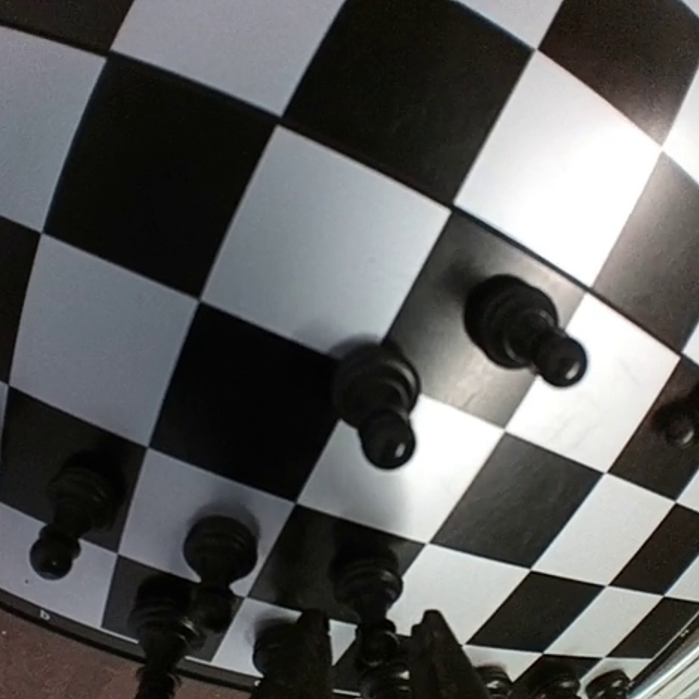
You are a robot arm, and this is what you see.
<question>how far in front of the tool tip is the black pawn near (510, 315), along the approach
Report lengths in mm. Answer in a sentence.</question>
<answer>Looking down the gripper's axis, the fingertips are behind the black pawn near (510, 315) by 15 mm.</answer>
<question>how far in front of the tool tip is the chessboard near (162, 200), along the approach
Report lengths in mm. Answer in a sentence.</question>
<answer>Looking down the gripper's axis, the fingertips are behind the chessboard near (162, 200) by 15 mm.</answer>
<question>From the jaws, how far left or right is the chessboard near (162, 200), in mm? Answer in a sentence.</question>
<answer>Laterally, the chessboard near (162, 200) lies away from the gripper tips by 34 mm to the left.</answer>
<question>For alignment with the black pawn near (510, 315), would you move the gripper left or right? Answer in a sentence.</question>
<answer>In this image, the black pawn near (510, 315) sits on the gripper's right.</answer>
